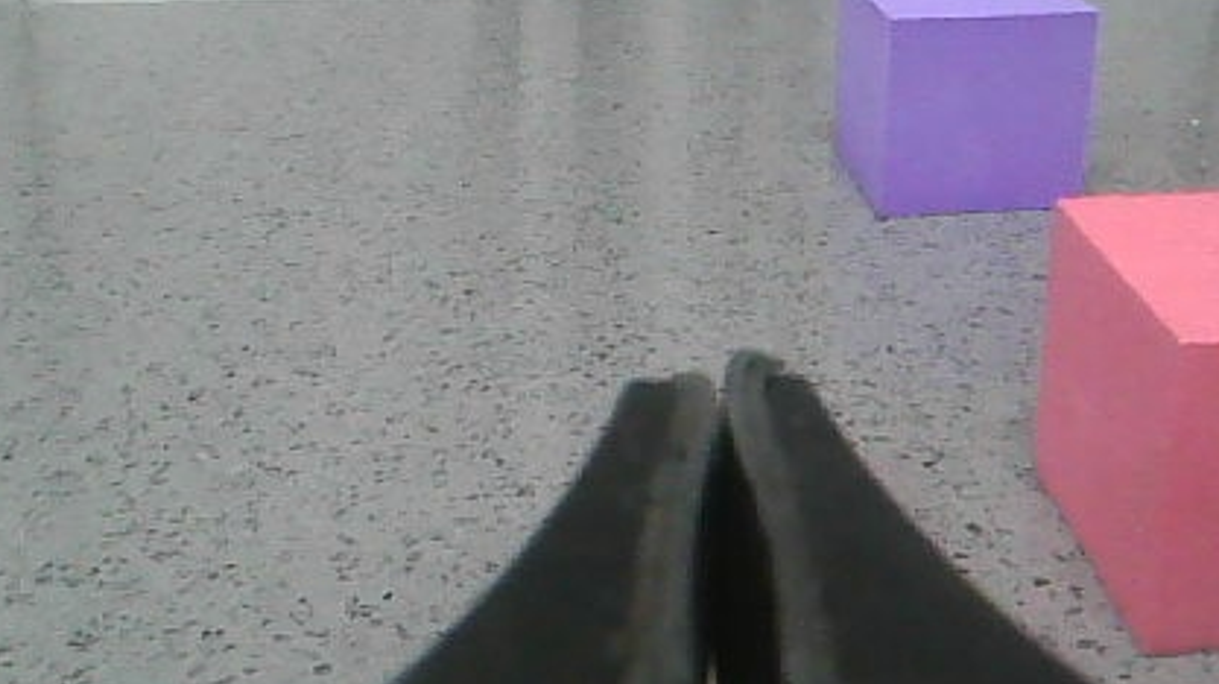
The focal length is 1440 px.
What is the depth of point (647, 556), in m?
0.091
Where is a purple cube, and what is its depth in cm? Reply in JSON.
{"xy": [966, 59], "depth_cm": 40.4}
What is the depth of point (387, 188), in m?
0.438
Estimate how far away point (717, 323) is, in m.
0.358
